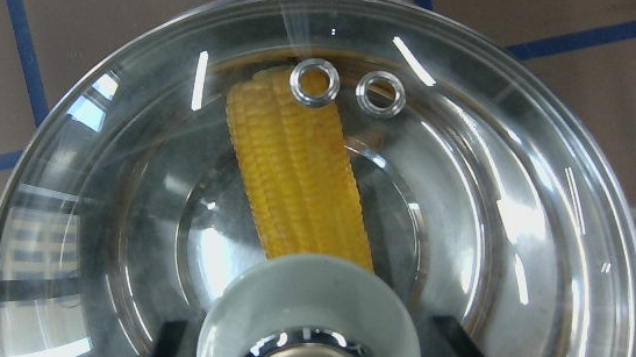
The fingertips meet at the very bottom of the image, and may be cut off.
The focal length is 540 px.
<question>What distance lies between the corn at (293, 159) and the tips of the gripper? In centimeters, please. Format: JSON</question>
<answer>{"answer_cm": 9.0}</answer>
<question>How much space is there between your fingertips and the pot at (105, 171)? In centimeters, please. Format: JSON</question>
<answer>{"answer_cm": 11.0}</answer>
